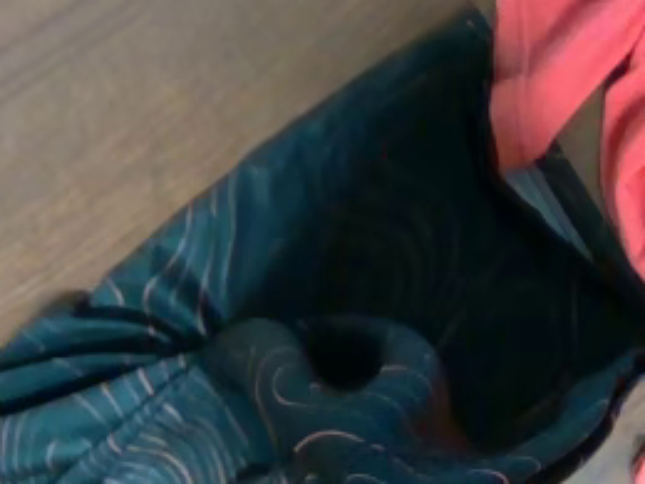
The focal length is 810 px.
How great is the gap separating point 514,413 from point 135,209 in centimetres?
24.3

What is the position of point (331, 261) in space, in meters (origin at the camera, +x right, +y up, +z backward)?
(0.006, -0.011, -0.426)

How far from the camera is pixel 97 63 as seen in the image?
0.494 metres

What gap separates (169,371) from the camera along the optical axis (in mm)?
442

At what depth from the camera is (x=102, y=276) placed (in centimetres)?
47.7

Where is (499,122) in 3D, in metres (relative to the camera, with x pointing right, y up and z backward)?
(0.088, 0.059, -0.396)

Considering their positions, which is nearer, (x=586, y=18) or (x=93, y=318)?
(x=586, y=18)

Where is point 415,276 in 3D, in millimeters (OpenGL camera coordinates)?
(49, -18, -412)

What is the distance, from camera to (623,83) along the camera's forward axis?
0.391 metres

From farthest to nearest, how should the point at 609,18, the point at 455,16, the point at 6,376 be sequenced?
the point at 6,376 > the point at 455,16 > the point at 609,18

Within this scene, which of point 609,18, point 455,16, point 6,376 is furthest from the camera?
point 6,376

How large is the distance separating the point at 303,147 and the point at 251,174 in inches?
1.32

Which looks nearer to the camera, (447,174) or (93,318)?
(447,174)

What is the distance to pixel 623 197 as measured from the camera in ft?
1.221

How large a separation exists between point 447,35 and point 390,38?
3.2cm

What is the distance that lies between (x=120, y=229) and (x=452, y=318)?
0.202 m

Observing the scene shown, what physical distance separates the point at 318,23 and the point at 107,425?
252mm

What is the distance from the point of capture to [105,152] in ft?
1.594

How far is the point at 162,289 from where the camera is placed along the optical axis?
1.493ft

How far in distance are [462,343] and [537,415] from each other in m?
0.051

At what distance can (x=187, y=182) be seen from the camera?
0.468 metres

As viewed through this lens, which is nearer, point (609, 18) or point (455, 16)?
point (609, 18)

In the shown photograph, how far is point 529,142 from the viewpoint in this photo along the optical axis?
15.56 inches
